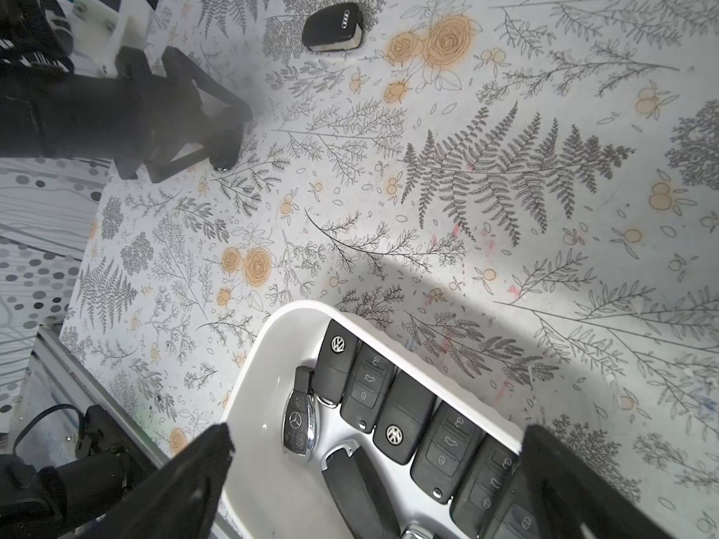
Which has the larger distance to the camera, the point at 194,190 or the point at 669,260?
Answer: I'd go with the point at 194,190.
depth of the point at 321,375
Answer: Estimated at 25.7 centimeters.
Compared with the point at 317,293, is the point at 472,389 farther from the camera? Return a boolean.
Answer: false
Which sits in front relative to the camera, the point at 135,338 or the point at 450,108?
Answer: It's the point at 450,108.
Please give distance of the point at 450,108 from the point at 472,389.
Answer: That's roughly 20.8 centimeters.
